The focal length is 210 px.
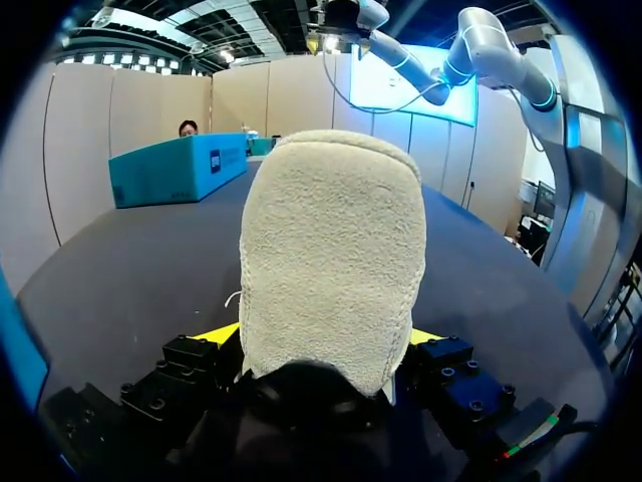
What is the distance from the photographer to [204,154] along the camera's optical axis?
1.238ft

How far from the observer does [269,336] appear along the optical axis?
0.065 m

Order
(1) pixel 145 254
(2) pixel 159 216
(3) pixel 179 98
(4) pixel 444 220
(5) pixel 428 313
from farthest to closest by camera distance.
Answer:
(3) pixel 179 98
(4) pixel 444 220
(2) pixel 159 216
(1) pixel 145 254
(5) pixel 428 313

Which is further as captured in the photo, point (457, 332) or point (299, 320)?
point (457, 332)

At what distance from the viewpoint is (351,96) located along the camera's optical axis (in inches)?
57.88

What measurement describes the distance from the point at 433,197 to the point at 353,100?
1454mm

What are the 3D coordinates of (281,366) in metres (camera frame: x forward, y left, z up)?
(0.062, 0.013, -0.040)

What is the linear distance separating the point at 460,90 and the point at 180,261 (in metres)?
1.903

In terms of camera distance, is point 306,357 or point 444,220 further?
point 444,220

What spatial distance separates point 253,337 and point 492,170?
274.6 centimetres

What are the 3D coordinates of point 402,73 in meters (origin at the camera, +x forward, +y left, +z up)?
(0.532, -0.302, 0.621)

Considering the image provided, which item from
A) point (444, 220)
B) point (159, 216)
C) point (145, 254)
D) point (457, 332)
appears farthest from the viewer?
point (444, 220)

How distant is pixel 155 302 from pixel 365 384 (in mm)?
182

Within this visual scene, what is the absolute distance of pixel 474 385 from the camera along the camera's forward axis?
0.043 metres

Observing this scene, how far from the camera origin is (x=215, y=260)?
8.26 inches

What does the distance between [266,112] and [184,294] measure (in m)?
2.508

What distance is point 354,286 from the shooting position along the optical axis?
6.1 centimetres

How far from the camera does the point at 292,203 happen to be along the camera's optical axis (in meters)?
0.060

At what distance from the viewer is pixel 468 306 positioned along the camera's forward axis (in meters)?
0.160

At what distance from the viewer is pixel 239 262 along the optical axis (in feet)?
0.691

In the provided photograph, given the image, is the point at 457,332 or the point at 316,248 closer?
the point at 316,248

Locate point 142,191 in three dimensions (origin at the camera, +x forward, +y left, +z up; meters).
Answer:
(0.358, 0.413, 0.128)

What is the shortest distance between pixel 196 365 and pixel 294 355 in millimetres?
36
